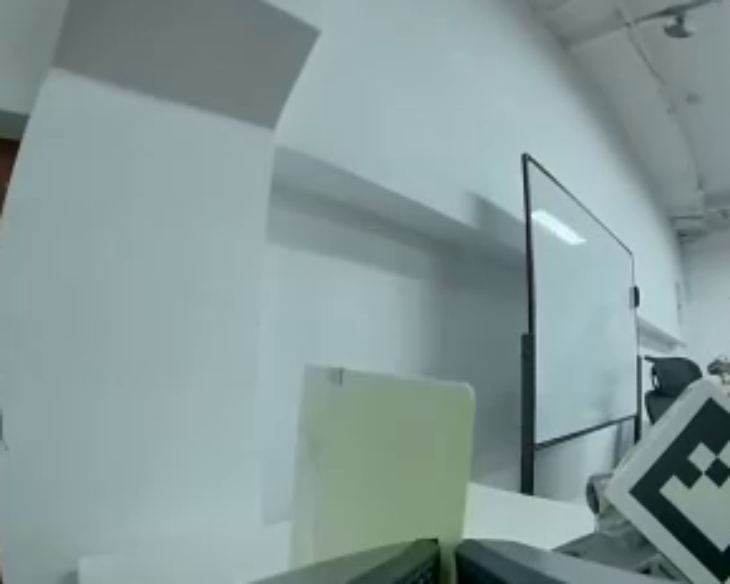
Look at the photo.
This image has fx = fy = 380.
**The surface at <502, 230> or the surface at <703, 245>: which one is nearer the camera?**
The surface at <502, 230>

**Say whether the surface at <504, 409> sits closer to the lens than the surface at <406, 278> does. (yes/no)**
No

**I'd like the distance from the camera to the surface at <474, 127>. No need to be exact.**
Approximately 120 cm

**How far is the surface at <320, 358> located from the surface at <474, 127>? No need to be exact.**
Approximately 90 cm

